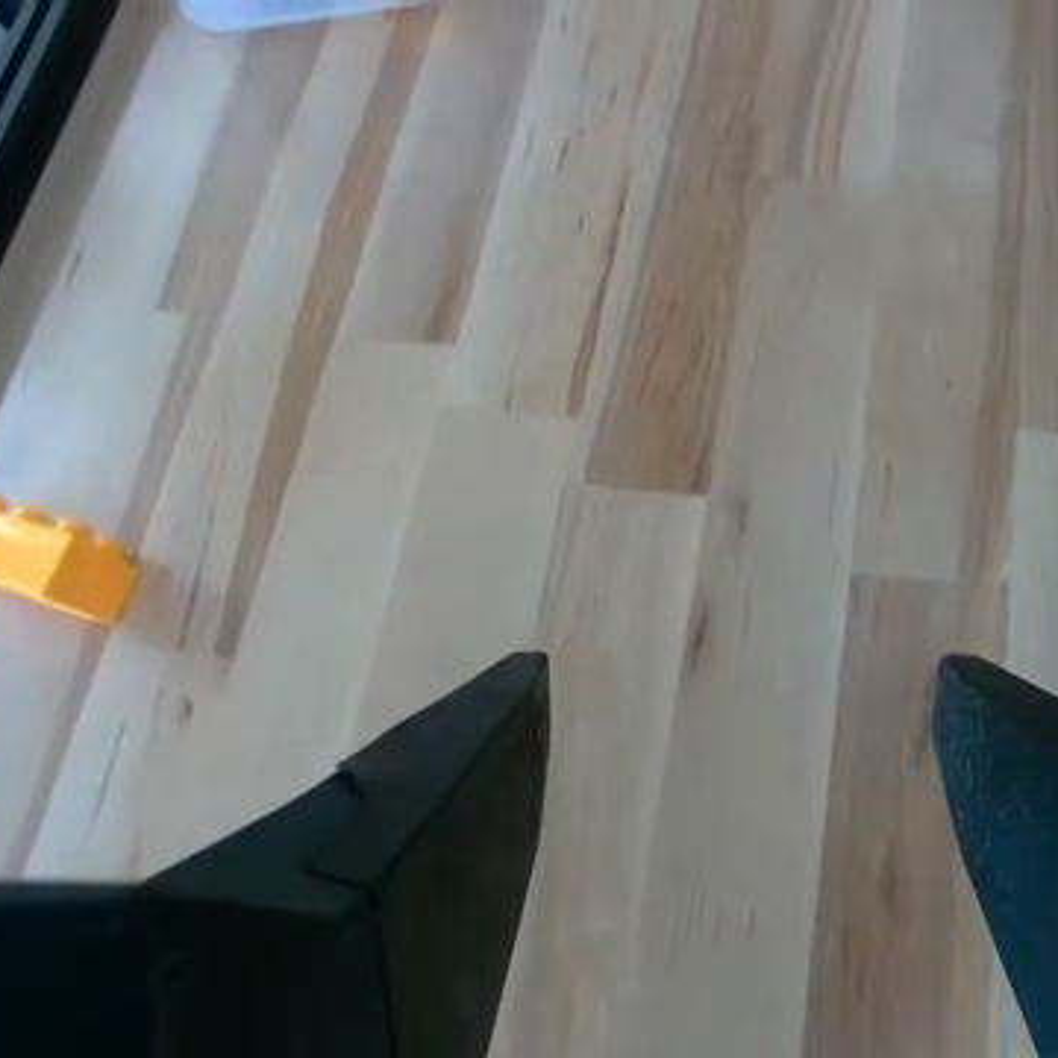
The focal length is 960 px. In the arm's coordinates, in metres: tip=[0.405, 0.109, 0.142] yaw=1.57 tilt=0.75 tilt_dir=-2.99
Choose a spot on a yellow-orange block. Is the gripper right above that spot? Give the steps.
Yellow-orange block: at (27, 553)
Where the gripper would land: (794, 831)
Offset right in the picture ≈ -0.214 m
Offset up in the picture ≈ 0.076 m
Picture right, in the arm's axes = (cos(yaw), sin(yaw)) = (cos(1.57), sin(1.57)) = (0.001, 1.000)
Picture up, in the arm's axes = (-sin(yaw), cos(yaw)) = (-1.000, 0.001)
Move = offset right × picture right + offset up × picture up = -0.214 × (0.001, 1.000) + 0.076 × (-1.000, 0.001) = (-0.076, -0.214) m
Goal = tip + move = (0.405, 0.109) + (-0.076, -0.214) = (0.329, -0.105) m
Length of the move = √((-0.076)² + (-0.214)²) = 0.227 m
Lined up (within 0.02 m)? 0.227 ≥ 0.02, so no
